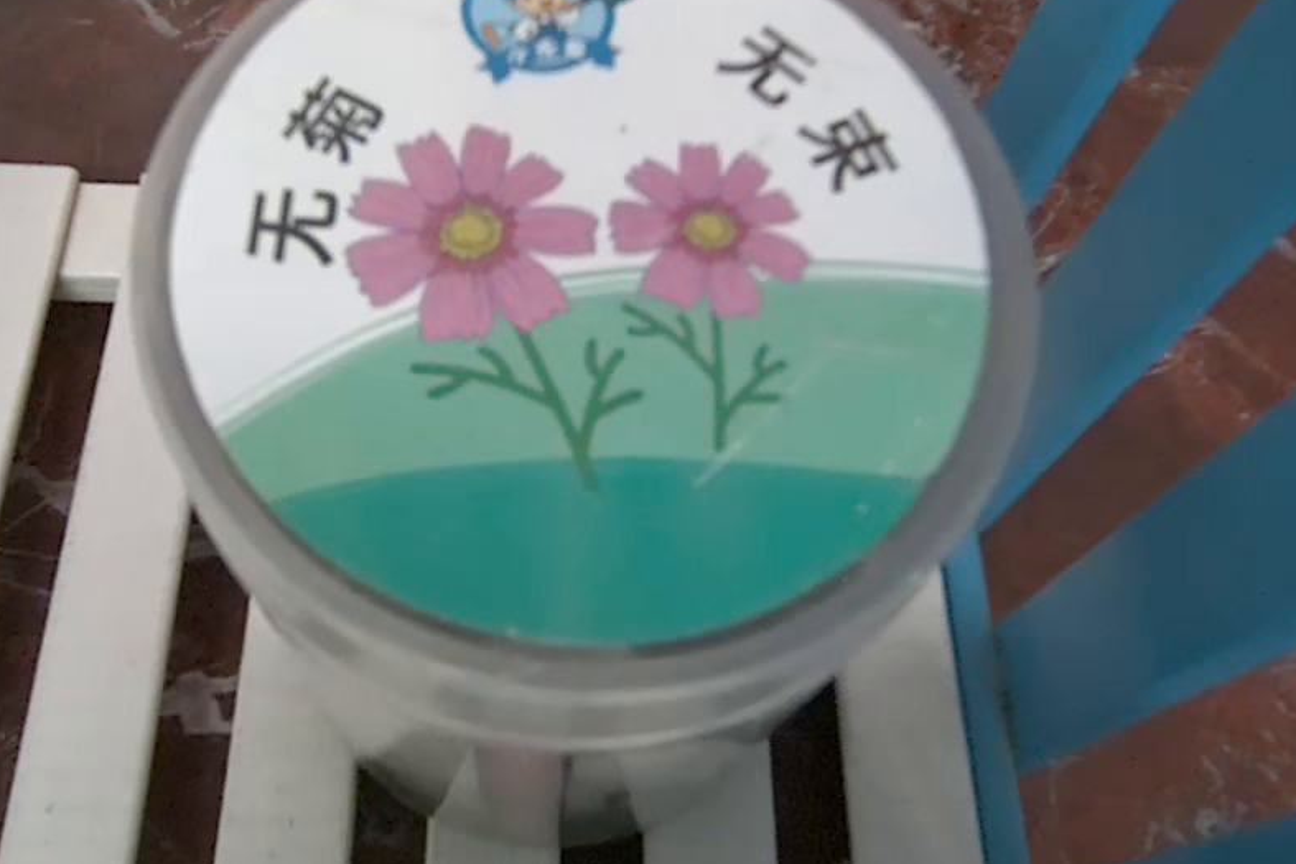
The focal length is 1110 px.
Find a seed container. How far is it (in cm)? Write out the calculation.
Position in the image: (592, 282)
Endpoints: (221, 548), (952, 84)
Size in the image = √((952 - 221)² + (548 - 84)²) = 866 px
True size ≈ 8.2 cm
Depth = focal length · true size / size in the image = 1110 · 8.2 / 866 = 10.5 cm
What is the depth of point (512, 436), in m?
0.09
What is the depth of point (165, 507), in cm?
18.2
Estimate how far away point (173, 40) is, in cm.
25.1
